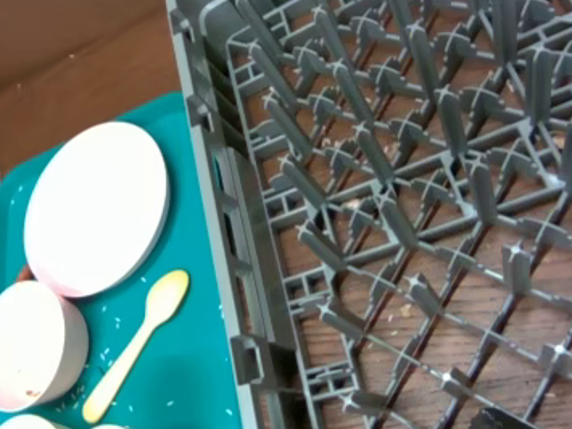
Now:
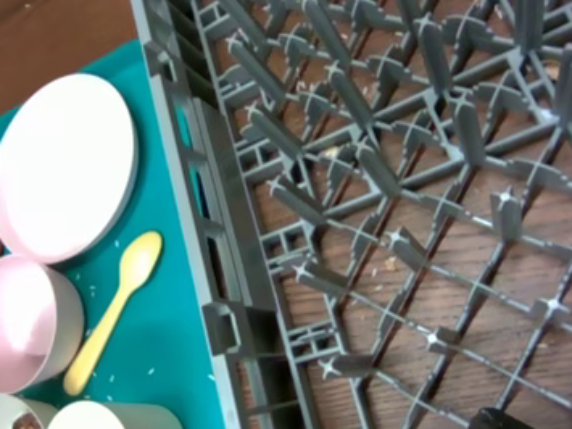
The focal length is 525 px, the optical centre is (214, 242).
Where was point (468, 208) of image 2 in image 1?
[480, 261]
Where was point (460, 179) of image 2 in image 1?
[473, 235]
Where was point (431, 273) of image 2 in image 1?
[444, 320]
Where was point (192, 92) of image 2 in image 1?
[226, 142]
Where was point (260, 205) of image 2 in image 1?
[284, 250]
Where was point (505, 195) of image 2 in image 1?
[515, 248]
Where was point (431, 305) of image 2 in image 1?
[443, 352]
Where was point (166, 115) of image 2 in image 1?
[204, 161]
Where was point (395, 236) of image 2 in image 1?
[414, 281]
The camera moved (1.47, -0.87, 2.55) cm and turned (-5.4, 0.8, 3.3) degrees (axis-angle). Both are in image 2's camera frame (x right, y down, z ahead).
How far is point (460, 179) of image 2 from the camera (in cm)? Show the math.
In image 1: (473, 235)
Lens distortion: small
Without the rotation = (473, 235) rotated by (5.4, -0.8, -3.3) degrees = (463, 171)
Parallax in y = 171 - 179 = -8 px, too small to triangulate
Depth by eye ≈ 32.7 cm
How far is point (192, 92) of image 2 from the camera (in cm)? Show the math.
In image 1: (226, 142)
Lens distortion: small
Without the rotation = (226, 142) rotated by (5.4, -0.8, -3.3) degrees = (212, 89)
Parallax in x = 212 - 192 = 20 px
Pixels from centre = 212 - 214 = -2 px
Depth = (focal length * move right - pixels from centre * move ahead) / parallax = (525 * 1.47 - (-2) * 2.55) / 20 = (771.75 - (-5.1)) / 20 = 776.85 / 20 = 38.8 cm
